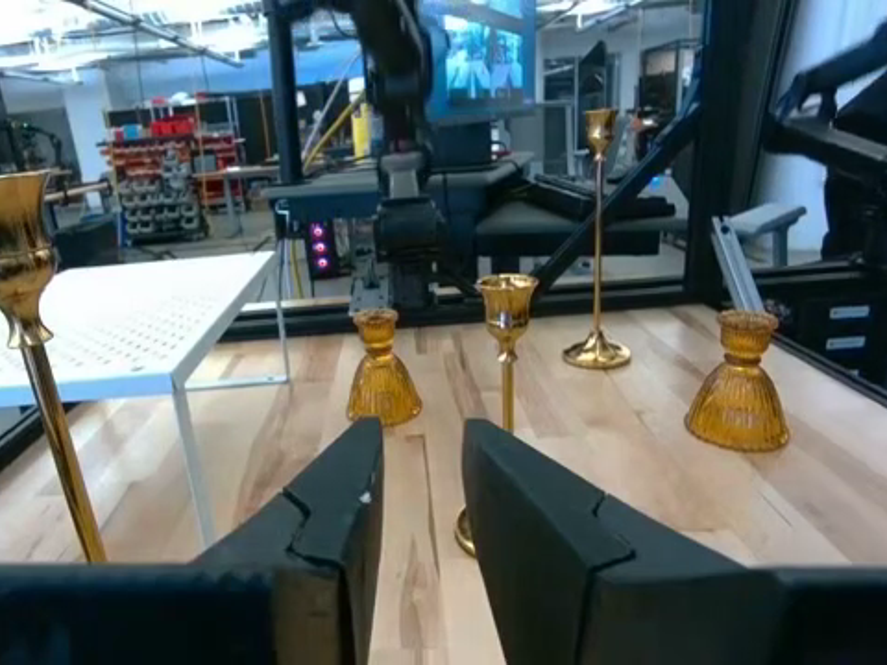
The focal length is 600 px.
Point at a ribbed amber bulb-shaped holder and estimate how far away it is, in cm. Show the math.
Pixel: (736, 418)
Endpoints: (737, 311), (737, 449)
Size in pixels = 449 - 311 = 138 px
Actual size ≈ 10.4 cm
Depth = focal length * actual size / size in pixels = 600 * 10.4 / 138 = 45.2 cm
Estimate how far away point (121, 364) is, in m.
0.352
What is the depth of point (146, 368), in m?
0.341
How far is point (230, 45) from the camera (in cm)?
358.3
